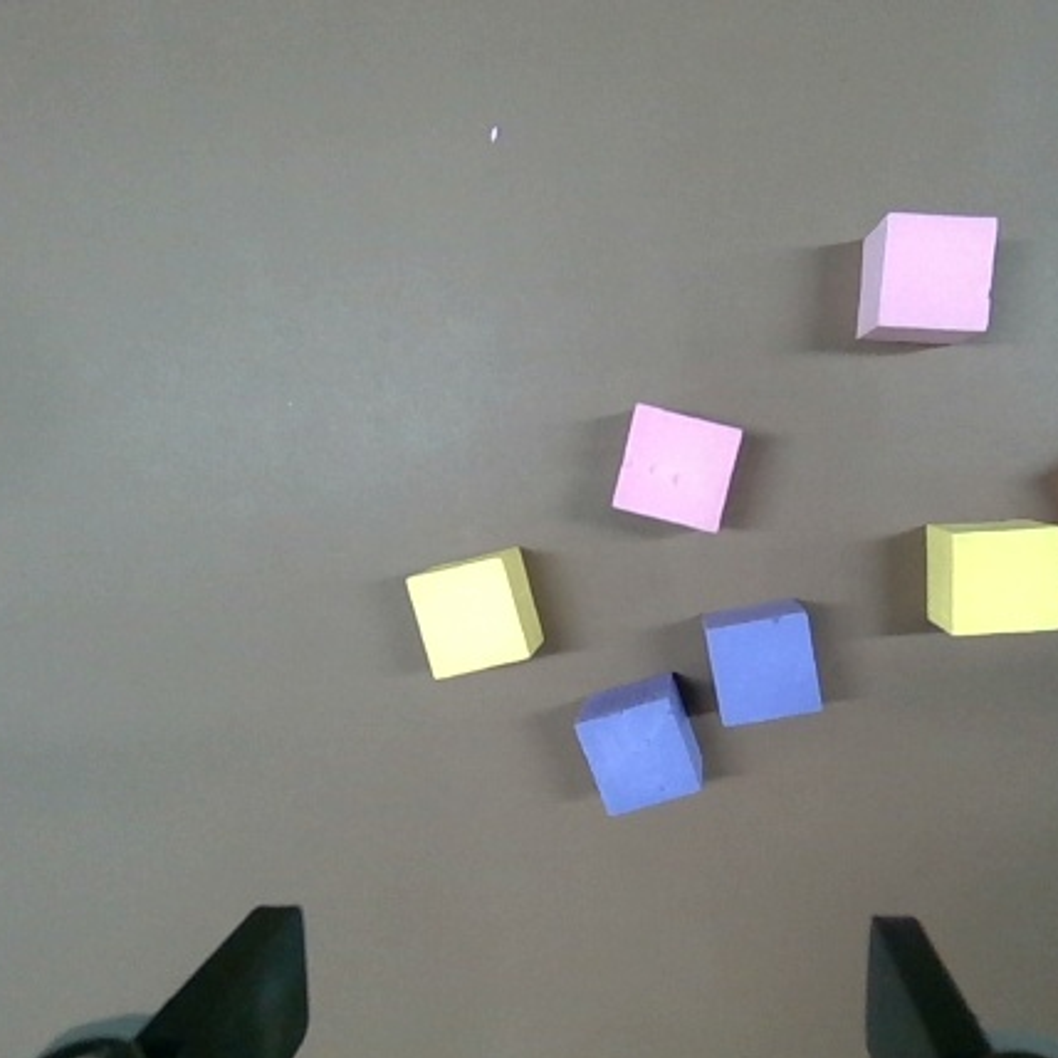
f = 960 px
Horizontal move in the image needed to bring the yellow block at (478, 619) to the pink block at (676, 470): right.
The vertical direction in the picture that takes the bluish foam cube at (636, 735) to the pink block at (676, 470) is up.
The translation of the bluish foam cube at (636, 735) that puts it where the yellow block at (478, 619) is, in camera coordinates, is 3.6 in left, 2.7 in up and 0.3 in back.
